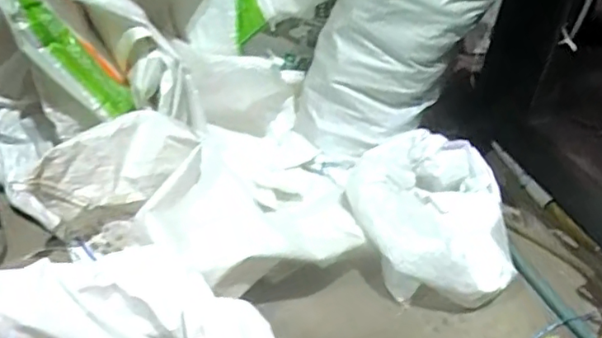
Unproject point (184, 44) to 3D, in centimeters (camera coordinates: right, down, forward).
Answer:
(-26.3, -28.0, 131.6)

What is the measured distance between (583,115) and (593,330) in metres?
0.496

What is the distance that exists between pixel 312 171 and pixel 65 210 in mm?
477

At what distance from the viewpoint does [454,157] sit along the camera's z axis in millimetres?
1158

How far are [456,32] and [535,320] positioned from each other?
0.538 meters

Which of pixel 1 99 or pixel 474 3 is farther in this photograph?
pixel 1 99

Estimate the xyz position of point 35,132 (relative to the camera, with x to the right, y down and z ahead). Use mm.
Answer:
(-512, -71, 1124)

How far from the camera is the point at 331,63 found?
118.1 centimetres

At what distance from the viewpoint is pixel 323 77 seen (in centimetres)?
119.2

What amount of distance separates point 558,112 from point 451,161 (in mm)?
309

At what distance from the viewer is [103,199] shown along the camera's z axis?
3.186ft

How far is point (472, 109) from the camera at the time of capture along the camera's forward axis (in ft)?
4.396

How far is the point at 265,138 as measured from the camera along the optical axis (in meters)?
1.428

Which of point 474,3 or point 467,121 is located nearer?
point 474,3

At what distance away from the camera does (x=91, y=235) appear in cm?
102.8

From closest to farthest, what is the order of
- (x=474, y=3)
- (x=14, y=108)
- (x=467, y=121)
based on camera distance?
1. (x=474, y=3)
2. (x=14, y=108)
3. (x=467, y=121)

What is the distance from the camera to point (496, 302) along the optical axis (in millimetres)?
1053

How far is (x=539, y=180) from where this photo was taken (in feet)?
4.235

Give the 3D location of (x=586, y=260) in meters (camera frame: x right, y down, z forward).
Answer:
(0.566, 0.182, 1.156)

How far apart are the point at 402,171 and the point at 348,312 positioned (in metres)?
0.281

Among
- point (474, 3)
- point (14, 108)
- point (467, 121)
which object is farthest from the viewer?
point (467, 121)

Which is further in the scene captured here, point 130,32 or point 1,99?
point 1,99

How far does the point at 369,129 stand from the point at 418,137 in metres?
0.115
